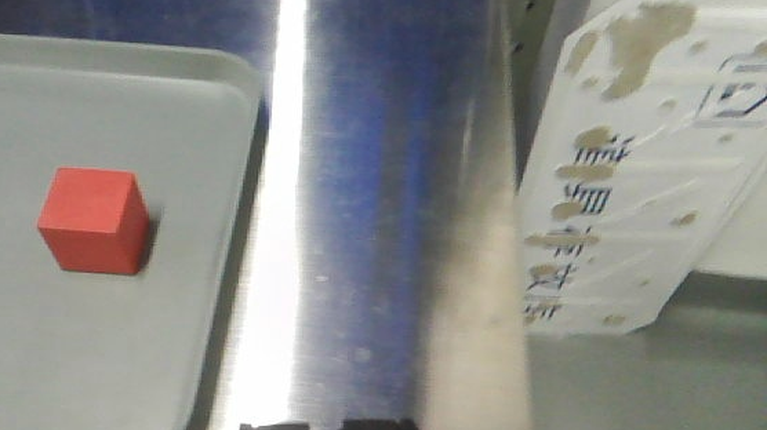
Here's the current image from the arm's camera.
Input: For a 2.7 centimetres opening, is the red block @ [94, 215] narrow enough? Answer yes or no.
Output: no
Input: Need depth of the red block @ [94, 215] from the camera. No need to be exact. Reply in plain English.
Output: It's about 30 centimetres away.
